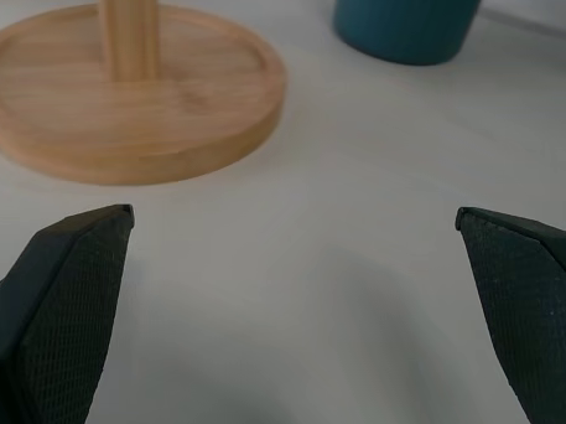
point (455,71)-point (297,389) closer to camera:
point (297,389)
closer: point (458,55) or point (87,202):
point (87,202)
point (175,167) z distance from camera:
0.170 m
point (69,20) depth from viewpoint:
0.221 m
